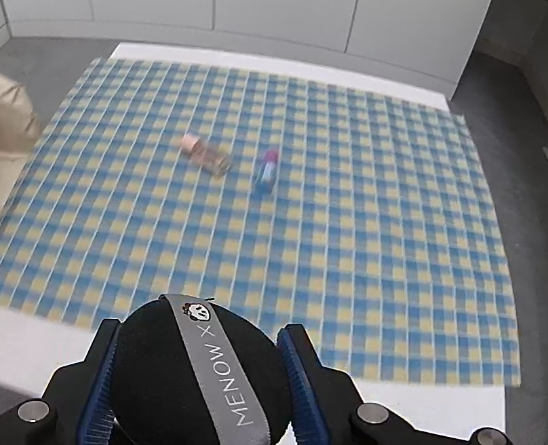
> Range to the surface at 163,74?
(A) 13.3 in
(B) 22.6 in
B
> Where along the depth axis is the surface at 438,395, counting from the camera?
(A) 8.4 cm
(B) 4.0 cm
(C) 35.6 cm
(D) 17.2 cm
C
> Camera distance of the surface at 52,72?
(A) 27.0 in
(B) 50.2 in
B
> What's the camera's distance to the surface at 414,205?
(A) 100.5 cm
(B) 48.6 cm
B
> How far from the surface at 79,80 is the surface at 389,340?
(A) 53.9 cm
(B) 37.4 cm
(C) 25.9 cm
A
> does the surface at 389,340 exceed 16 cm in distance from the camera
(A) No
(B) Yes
B
